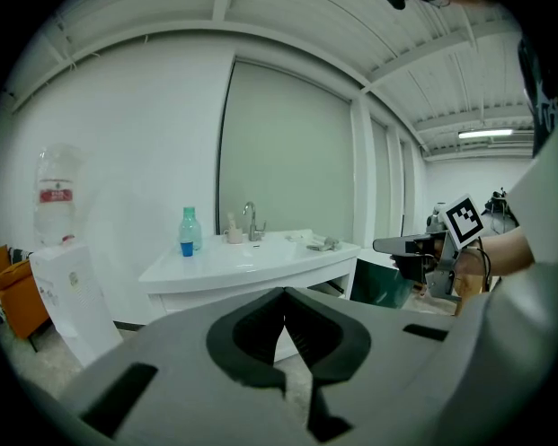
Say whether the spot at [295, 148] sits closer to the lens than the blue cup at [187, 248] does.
no
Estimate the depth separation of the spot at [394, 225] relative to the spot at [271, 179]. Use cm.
The camera's distance to the spot at [394, 225] is greater than its distance to the spot at [271, 179] by 80.2 cm.
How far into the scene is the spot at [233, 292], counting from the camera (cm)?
The distance from the camera to the spot at [233, 292] is 44.0 cm.
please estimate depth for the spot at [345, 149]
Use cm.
The camera sees the spot at [345, 149] at a depth of 142.8 cm.
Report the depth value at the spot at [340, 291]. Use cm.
From the viewpoint of this photo, the spot at [340, 291] is 76.8 cm away.
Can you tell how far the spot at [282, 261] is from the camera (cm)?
The spot at [282, 261] lies at roughly 53.0 cm from the camera.
